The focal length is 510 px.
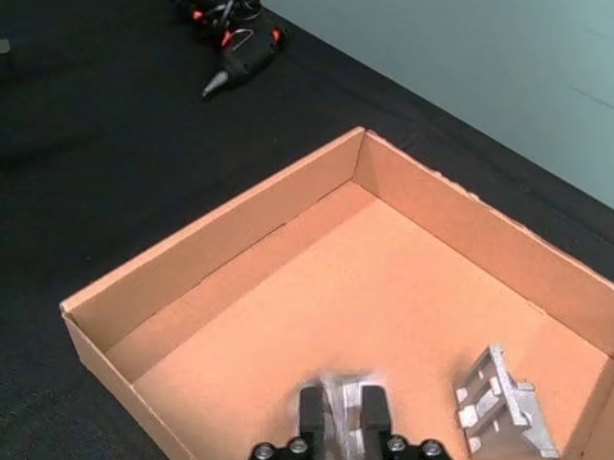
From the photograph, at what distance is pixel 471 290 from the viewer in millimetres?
289

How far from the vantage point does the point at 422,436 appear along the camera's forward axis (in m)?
0.225

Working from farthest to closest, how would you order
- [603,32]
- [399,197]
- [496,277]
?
1. [603,32]
2. [399,197]
3. [496,277]

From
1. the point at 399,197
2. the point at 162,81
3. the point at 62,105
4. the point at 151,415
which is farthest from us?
the point at 162,81

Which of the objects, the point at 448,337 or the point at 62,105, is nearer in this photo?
the point at 448,337

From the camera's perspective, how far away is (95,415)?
208 mm

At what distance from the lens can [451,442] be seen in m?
0.225

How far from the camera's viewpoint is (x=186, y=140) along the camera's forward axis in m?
0.341

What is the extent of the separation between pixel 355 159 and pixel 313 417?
8.02 inches

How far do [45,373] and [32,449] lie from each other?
3.2 cm

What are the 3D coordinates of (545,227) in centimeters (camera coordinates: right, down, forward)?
(16.0, -0.2, 33.9)

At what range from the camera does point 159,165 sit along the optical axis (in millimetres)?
320

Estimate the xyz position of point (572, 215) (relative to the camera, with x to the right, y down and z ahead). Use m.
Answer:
(0.185, -0.010, 0.352)

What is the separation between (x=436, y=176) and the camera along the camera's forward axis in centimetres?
29.4

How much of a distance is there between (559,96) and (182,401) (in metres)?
0.591

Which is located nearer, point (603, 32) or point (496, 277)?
point (496, 277)

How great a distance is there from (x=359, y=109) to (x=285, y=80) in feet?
0.219

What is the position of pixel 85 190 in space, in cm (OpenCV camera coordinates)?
(-13.0, -2.3, 29.4)

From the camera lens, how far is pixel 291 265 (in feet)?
0.915

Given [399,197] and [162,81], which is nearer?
[399,197]

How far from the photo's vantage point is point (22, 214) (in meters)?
0.274

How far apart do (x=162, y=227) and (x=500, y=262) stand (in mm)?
195

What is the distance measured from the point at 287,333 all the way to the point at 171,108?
0.200 m
